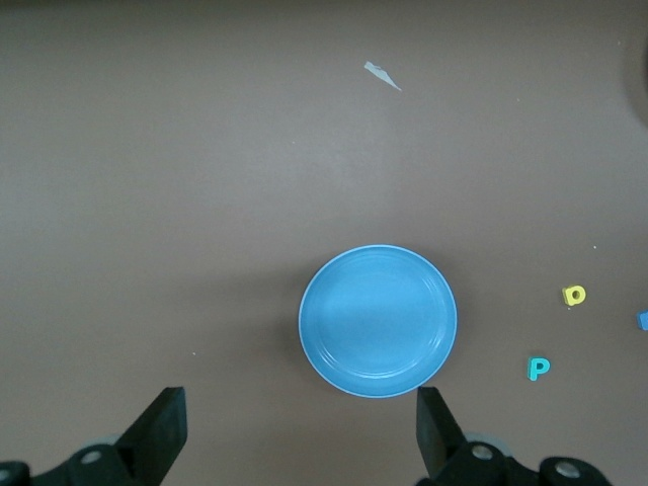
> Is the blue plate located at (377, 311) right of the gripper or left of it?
right
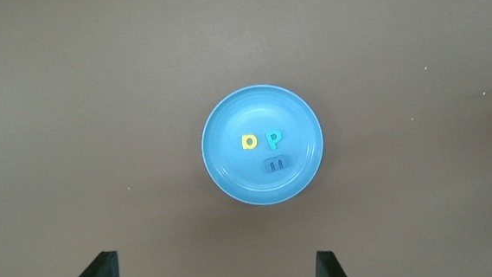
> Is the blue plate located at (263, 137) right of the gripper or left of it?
right
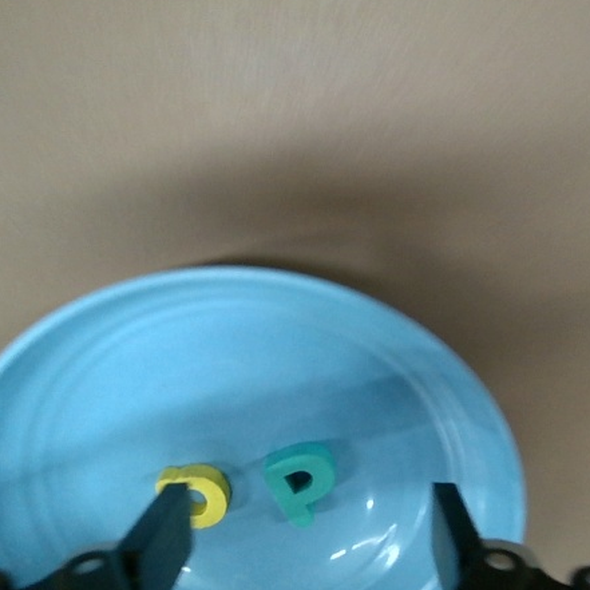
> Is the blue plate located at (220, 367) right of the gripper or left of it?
left
